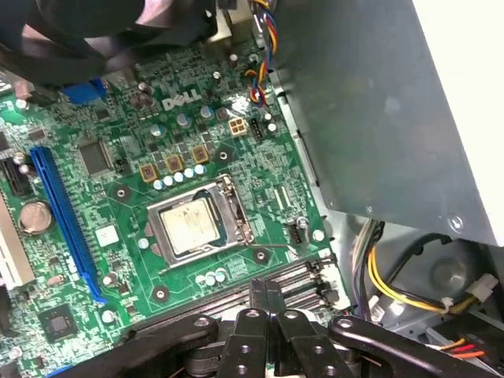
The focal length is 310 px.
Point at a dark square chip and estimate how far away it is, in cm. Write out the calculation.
Location: (57, 320)
Edge pixels: (43, 329), (72, 317)
Apparent span = sqrt((72 - 43)^2 + (329 - 317)^2) = 31 px
Real span: about 2.1 cm
Distance from the camera = focal length * real span / apparent span = 310 * 2.1 / 31 = 21.0 cm
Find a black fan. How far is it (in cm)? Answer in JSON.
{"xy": [57, 42], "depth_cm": 14.5}
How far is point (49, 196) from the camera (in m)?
0.202
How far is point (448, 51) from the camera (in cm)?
8.1
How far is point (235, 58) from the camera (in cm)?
20.7
